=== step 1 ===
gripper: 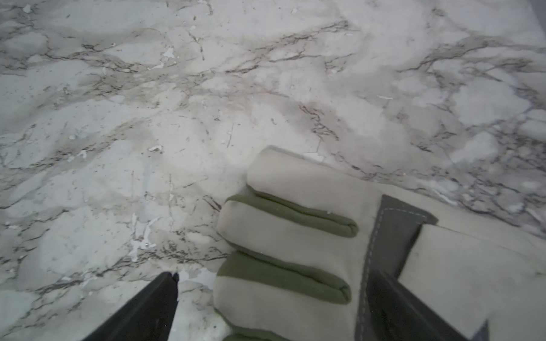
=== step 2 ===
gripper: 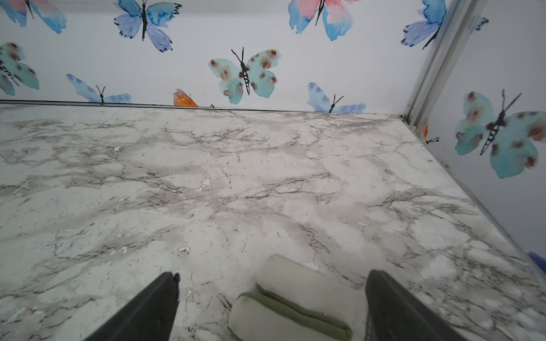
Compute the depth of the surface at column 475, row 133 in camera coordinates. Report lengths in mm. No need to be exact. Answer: About 335 mm.
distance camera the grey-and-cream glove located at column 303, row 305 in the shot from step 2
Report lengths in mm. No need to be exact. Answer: About 159 mm.
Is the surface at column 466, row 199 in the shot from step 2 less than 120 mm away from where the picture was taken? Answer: No.
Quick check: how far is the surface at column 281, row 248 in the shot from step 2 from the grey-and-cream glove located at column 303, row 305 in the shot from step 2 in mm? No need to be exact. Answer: About 55 mm.
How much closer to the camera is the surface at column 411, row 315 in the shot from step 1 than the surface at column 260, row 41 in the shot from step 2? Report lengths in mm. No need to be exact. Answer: 326 mm.
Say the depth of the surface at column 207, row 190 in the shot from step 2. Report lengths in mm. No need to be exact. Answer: About 259 mm.
